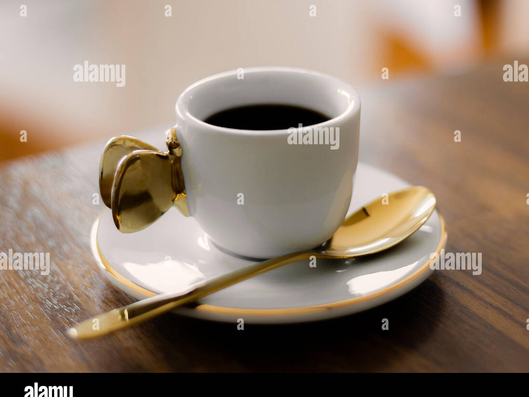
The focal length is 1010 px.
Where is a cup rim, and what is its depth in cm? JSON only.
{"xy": [275, 132], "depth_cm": 33.7}
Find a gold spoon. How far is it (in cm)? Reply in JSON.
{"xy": [344, 244], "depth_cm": 36.8}
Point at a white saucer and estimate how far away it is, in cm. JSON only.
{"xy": [275, 288], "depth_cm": 34.3}
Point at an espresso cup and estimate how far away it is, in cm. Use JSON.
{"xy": [245, 165], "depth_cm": 34.1}
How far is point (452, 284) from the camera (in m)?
0.364
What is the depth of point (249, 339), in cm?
33.4
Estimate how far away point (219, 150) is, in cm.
34.2
